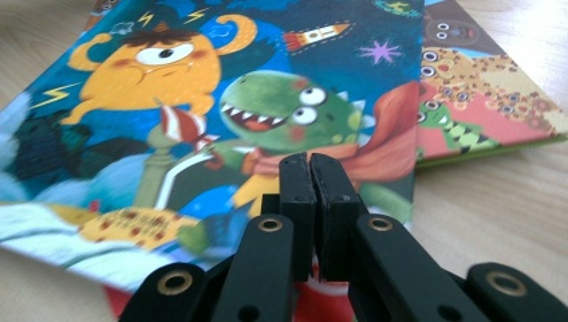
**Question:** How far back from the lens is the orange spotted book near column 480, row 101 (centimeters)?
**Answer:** The orange spotted book near column 480, row 101 sits about 14.5 cm away.

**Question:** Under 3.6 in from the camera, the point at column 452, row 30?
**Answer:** No

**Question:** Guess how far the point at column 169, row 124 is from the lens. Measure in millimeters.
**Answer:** It's about 144 mm away.

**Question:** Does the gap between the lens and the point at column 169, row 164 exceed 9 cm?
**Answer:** Yes

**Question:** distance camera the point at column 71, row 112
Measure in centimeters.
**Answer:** Roughly 15.6 cm from the viewpoint.

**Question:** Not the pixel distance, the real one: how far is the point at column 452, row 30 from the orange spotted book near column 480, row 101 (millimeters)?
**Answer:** About 61 mm apart.

